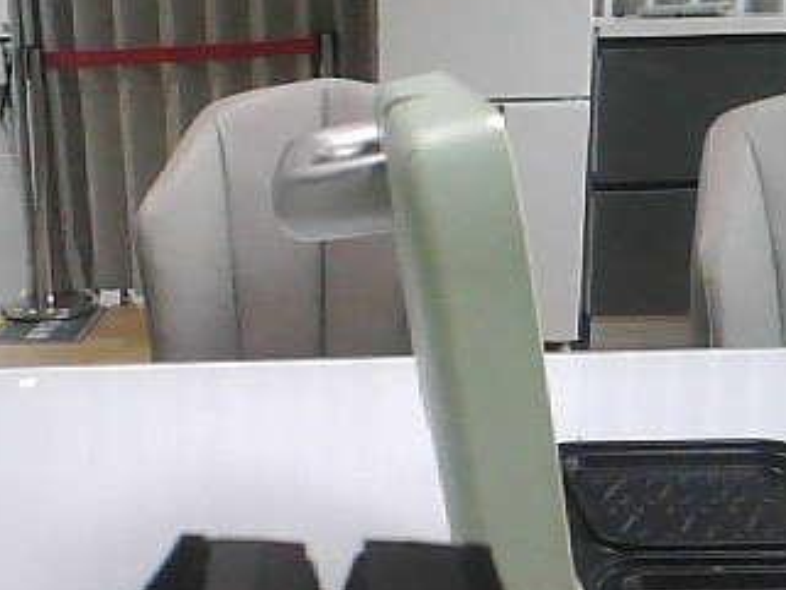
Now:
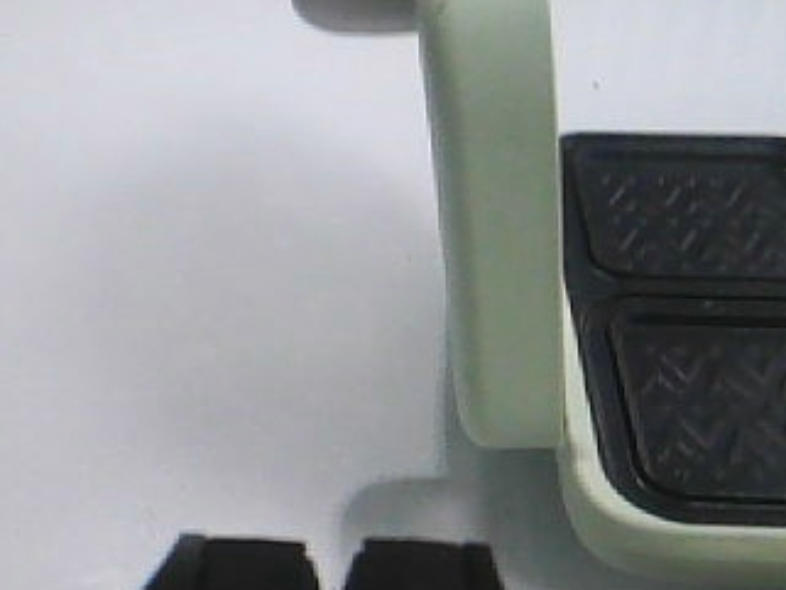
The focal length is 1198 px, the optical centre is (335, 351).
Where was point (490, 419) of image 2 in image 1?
out of view
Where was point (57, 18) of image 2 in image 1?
[59, 412]
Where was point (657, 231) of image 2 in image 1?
[655, 515]
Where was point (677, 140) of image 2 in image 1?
[662, 448]
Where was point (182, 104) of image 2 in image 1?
[177, 469]
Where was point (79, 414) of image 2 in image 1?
out of view
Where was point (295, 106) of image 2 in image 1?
[287, 466]
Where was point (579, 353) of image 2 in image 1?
out of view
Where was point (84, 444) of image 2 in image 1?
out of view
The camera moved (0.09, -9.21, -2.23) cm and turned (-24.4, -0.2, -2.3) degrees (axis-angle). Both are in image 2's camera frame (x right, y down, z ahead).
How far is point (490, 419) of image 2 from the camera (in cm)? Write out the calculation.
Match in image 1: out of view, so can't triangulate
Estimated depth ~ 35.6 cm
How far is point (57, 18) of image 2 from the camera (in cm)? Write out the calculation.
Match in image 1: (59, 412)
Lens distortion: small
Without the rotation = (59, 412) rotated by (24.4, 0.2, 2.3) degrees = (51, -133)
Disparity in y = -133 - 18 = -151 px
Pixels from centre = -133 - 351 = -484 px
Depth = (focal length * move down - pixels from centre * move ahead) / disparity = (1198 * (-9.21) - (-484) * (-2.23)) / (-151) = (-11033.58 - 1079.32) / (-151) = -12112.9 / (-151) = 80.2 cm
